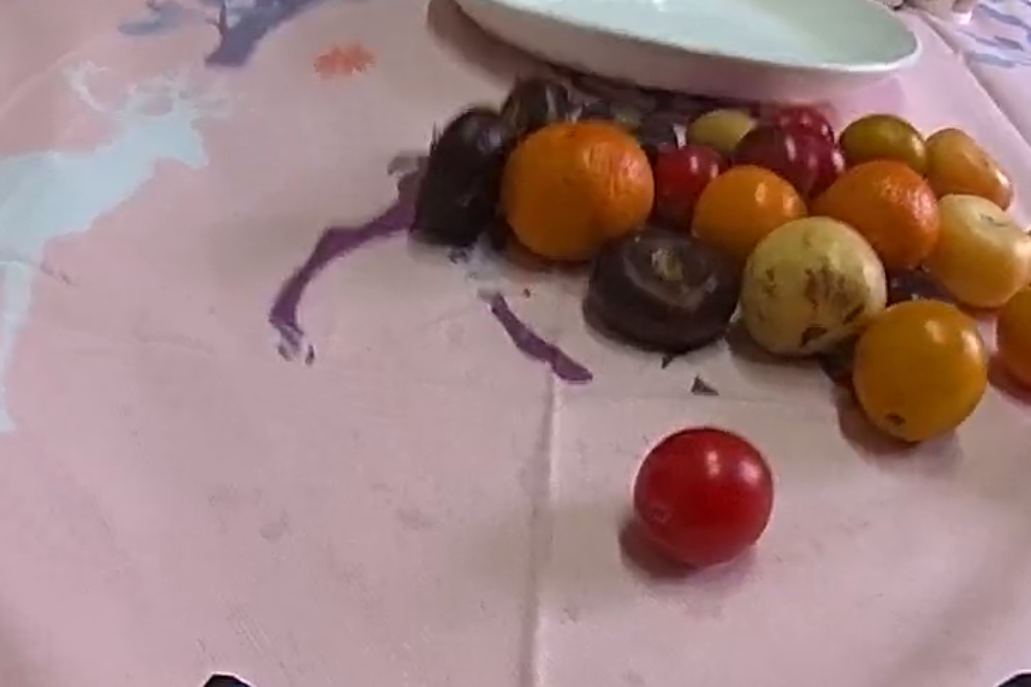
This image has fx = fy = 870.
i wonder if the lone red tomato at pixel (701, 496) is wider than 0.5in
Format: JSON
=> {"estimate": true}
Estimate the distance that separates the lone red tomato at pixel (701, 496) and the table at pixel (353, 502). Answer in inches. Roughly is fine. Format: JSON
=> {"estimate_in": 3}
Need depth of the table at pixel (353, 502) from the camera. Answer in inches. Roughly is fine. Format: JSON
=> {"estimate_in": 8}
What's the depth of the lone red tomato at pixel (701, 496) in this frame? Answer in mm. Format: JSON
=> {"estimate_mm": 188}
